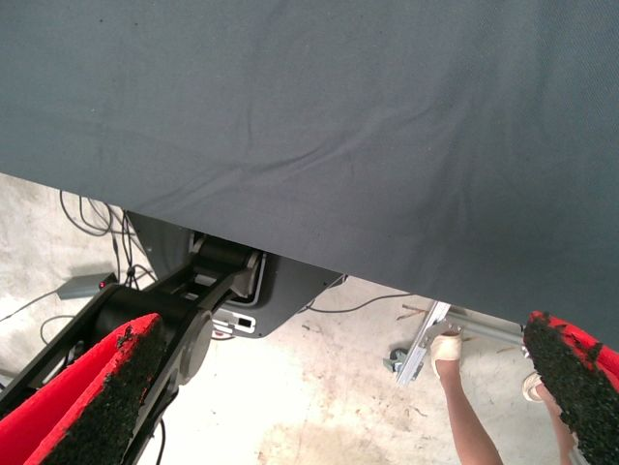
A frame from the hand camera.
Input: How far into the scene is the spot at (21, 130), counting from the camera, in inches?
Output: Approx. 11.4in
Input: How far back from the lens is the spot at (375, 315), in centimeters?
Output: Approx. 127.4cm
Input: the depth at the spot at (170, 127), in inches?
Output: Approx. 10.9in
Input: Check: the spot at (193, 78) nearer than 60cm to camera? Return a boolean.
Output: True
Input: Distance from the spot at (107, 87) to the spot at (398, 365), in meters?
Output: Approx. 1.242m
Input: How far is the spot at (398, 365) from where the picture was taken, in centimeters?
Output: Approx. 127.6cm
